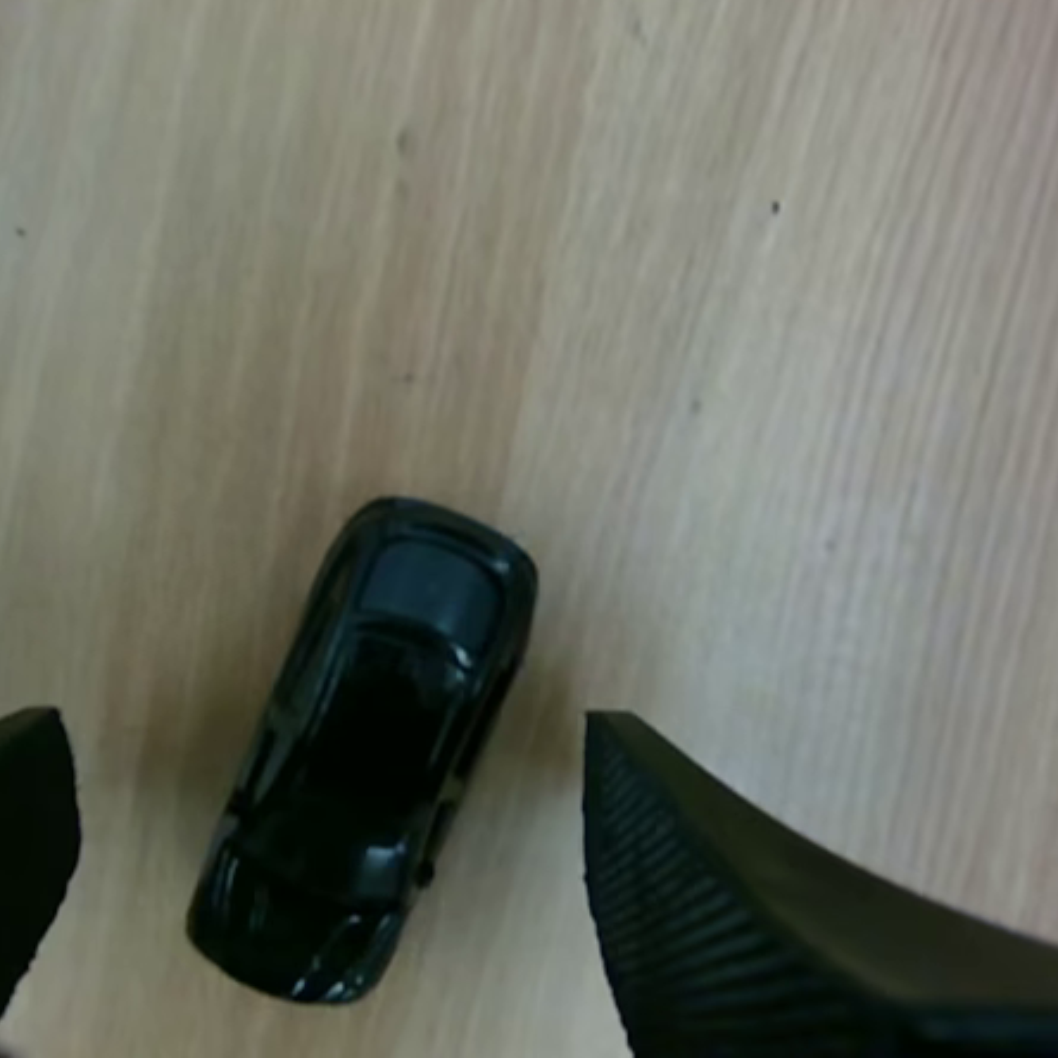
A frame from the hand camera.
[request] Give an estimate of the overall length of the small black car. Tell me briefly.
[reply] Probably 6.7 cm.
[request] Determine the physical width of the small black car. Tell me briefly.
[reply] Something like 2.7 cm.
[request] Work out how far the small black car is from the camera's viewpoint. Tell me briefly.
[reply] About 11.3 cm.
